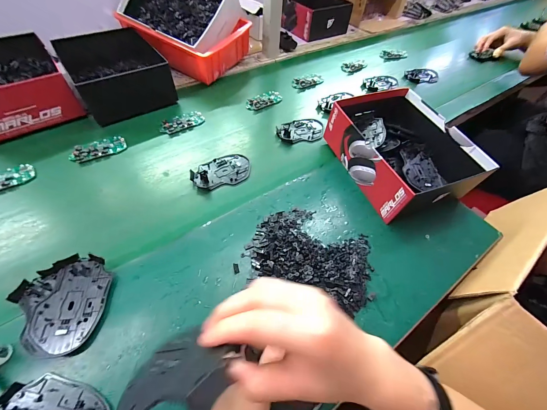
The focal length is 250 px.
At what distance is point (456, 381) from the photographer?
0.992 feet

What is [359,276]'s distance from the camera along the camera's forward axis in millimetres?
370

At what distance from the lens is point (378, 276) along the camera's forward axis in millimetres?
377

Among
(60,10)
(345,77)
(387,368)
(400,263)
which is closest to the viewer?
(387,368)

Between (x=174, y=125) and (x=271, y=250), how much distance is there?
36.1 centimetres

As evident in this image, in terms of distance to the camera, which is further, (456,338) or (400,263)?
(400,263)

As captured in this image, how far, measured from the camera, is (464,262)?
16.11 inches

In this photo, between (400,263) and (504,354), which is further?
(400,263)

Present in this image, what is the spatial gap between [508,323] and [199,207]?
1.488 ft

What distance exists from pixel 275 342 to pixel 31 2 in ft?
4.51

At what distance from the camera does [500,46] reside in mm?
851

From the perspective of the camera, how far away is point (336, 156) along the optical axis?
0.52 meters

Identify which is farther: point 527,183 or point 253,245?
point 527,183

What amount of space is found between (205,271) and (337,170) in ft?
1.04

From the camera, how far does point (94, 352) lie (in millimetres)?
292

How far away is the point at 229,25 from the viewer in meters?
0.63

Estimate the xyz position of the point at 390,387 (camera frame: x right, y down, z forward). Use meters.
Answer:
(0.092, 0.144, 0.193)

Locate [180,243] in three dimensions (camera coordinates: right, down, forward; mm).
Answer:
(-145, 59, 383)

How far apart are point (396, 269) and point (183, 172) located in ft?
1.35

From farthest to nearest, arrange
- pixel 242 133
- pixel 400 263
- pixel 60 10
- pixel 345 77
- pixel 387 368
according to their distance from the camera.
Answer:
1. pixel 60 10
2. pixel 345 77
3. pixel 242 133
4. pixel 400 263
5. pixel 387 368

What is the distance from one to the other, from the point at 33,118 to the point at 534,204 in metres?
0.99

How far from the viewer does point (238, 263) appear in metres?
0.37

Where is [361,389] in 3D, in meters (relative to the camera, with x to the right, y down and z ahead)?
(0.065, 0.135, 0.180)
